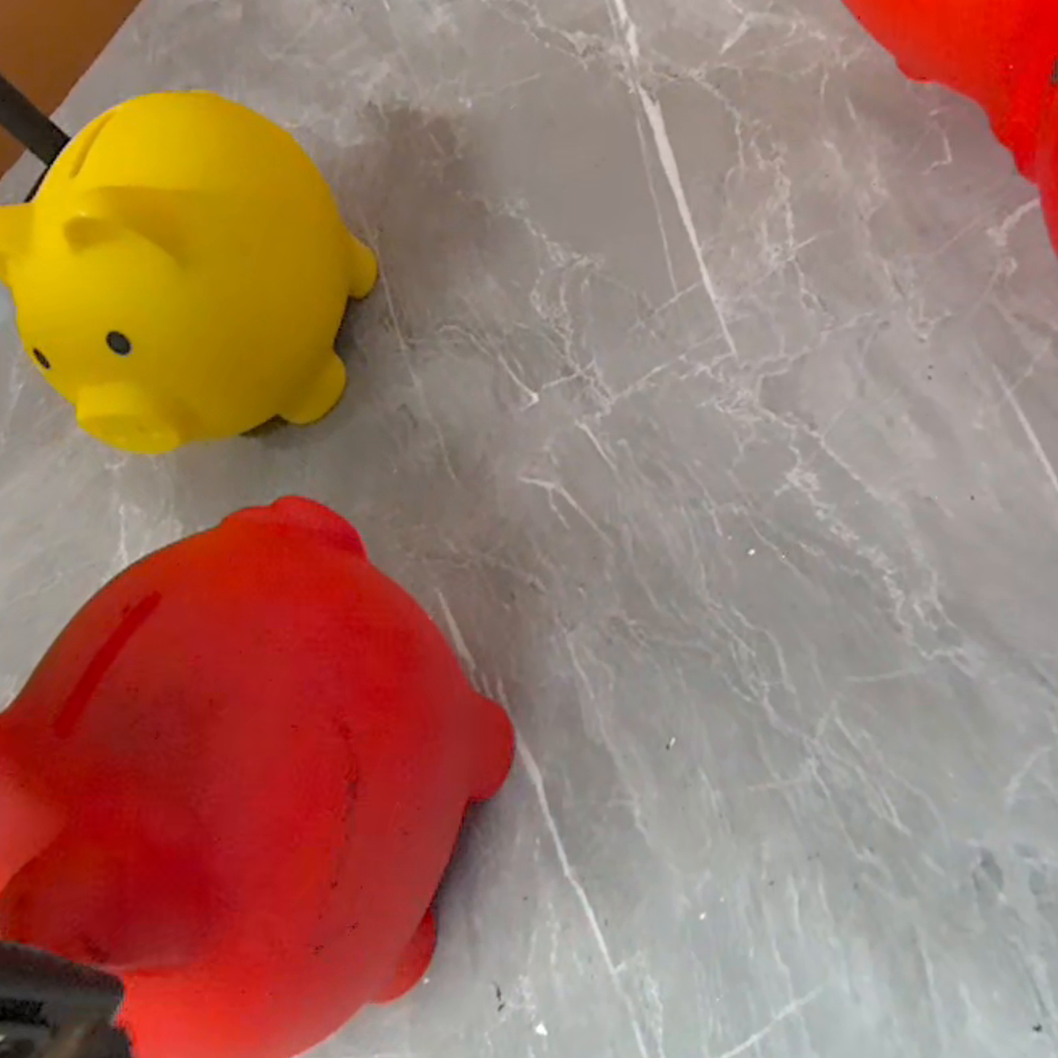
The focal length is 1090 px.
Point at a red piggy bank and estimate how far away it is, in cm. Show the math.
Position in the image: (205, 804)
Opposite edges: (72, 618), (380, 1001)
Span in pixels = √((380 - 72)² + (1001 - 618)²) = 491 px
True span ≈ 10.3 cm
Depth = focal length · true span / span in pixels = 1090 · 10.3 / 491 = 22.9 cm
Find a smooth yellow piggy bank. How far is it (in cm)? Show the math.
Position in the image: (182, 268)
Opposite edges: (44, 373), (327, 190)
Span in pixels = √((327 - 44)² + (373 - 190)²) = 337 px
True span ≈ 10.6 cm
Depth = focal length · true span / span in pixels = 1090 · 10.6 / 337 = 34.3 cm
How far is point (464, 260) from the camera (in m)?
0.408
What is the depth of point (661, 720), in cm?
28.5
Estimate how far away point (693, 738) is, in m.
0.279
